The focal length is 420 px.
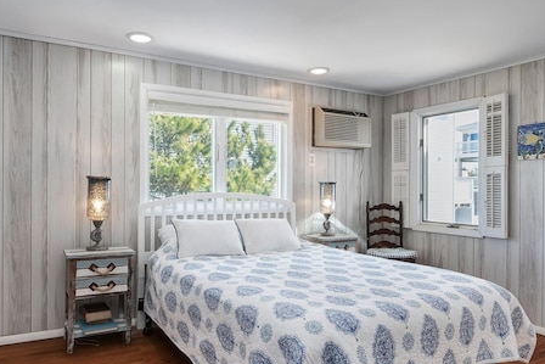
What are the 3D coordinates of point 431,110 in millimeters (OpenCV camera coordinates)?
(1707, -771, 4642)

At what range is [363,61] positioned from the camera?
3.86 meters

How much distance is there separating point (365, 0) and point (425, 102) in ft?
7.85

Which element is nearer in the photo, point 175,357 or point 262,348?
point 262,348

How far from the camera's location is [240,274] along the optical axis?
8.78ft

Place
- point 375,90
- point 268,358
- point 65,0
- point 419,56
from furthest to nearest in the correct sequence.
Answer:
point 375,90 → point 419,56 → point 65,0 → point 268,358

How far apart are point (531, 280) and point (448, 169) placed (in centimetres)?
133

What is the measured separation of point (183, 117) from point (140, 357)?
2.08m

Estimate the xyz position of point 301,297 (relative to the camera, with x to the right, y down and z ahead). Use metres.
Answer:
(0.14, 0.59, 2.14)

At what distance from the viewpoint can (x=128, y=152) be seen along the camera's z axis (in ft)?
11.8

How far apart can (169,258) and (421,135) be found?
314 centimetres

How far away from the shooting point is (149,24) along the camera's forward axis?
118 inches

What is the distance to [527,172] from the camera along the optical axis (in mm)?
3789

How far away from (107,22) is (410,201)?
3.56m

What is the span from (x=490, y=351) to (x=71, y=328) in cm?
269

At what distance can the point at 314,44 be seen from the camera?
3.41 m

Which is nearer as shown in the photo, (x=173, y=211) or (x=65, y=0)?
(x=65, y=0)

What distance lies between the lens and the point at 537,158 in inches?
146

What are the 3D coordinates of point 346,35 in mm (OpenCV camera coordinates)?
(550, -1097, 3222)

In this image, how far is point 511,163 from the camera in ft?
12.8

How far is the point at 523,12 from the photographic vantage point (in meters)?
2.80

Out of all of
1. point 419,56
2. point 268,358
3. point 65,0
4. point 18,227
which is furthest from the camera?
point 419,56

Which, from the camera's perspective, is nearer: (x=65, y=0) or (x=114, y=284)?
(x=65, y=0)
